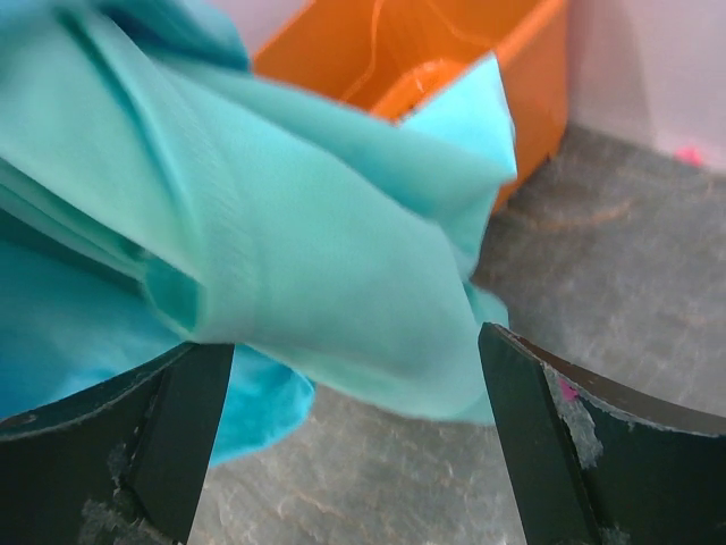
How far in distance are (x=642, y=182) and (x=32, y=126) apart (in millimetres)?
430

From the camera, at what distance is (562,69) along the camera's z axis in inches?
13.99

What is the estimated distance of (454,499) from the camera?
329mm

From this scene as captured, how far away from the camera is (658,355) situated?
31.4 cm

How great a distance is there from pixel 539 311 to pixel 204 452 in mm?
312

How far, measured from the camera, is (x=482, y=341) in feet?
0.493

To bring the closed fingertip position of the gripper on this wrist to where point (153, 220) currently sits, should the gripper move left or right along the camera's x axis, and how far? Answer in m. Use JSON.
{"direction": "left", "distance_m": 0.049}

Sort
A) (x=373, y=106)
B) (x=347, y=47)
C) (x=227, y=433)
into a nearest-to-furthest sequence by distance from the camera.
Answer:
1. (x=227, y=433)
2. (x=347, y=47)
3. (x=373, y=106)

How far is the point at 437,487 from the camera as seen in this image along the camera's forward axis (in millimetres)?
338

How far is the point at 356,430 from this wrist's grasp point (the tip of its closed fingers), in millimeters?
268

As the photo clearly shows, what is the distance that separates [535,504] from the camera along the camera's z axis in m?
0.105

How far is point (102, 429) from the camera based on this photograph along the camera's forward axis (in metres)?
0.076

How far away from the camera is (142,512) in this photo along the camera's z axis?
89mm

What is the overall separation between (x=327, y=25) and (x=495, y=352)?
46.7 centimetres

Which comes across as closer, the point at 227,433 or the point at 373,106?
the point at 227,433

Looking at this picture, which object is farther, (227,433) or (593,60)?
(593,60)

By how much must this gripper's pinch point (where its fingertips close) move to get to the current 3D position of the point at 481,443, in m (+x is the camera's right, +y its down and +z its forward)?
(0.094, 0.110, 0.190)

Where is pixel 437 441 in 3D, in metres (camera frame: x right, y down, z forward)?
(0.061, 0.134, 0.355)

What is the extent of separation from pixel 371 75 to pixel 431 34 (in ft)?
0.273

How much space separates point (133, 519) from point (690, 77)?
1.424 ft

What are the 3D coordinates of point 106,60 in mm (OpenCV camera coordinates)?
(-62, -52, 107)

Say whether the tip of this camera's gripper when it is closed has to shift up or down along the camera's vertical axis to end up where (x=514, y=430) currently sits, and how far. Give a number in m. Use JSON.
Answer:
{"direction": "down", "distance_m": 0.022}

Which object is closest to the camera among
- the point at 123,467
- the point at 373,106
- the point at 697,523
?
the point at 697,523

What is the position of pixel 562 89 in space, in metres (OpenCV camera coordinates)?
(0.170, -0.155, 0.371)

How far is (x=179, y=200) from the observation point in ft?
0.360

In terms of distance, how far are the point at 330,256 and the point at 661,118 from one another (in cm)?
38.4

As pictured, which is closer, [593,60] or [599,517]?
[599,517]
